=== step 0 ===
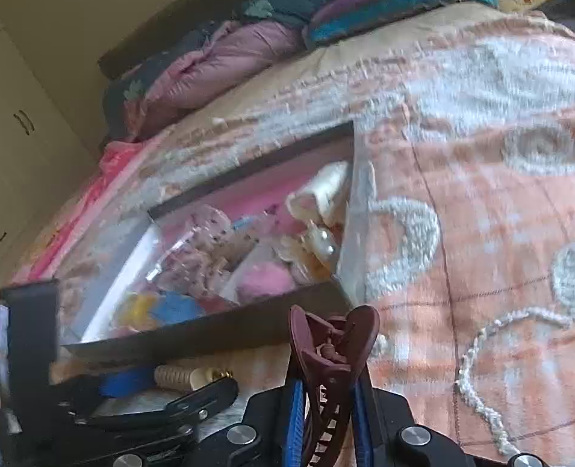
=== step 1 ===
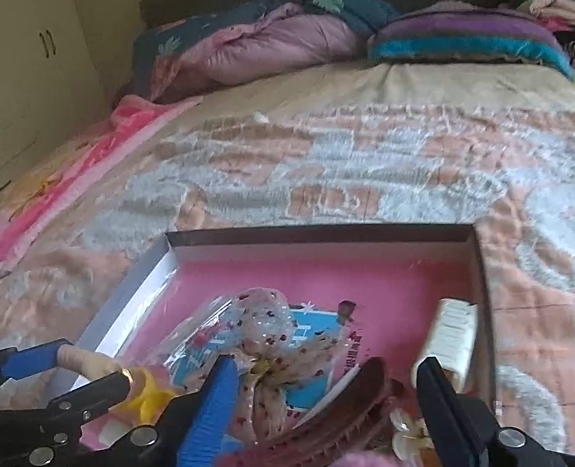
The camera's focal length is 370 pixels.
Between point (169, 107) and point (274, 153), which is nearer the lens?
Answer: Point (274, 153)
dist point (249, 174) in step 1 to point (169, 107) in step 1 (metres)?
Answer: About 0.818 metres
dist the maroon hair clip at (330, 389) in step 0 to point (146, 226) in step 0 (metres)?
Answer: About 0.425 metres
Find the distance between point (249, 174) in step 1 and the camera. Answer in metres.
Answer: About 0.522 metres
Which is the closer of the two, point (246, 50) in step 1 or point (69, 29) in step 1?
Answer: Point (246, 50) in step 1
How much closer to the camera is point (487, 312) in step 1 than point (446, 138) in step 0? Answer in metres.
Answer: 0.112 metres
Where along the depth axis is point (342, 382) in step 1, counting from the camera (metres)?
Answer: About 0.194 metres
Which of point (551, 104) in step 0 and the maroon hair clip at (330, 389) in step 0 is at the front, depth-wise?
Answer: The maroon hair clip at (330, 389) in step 0
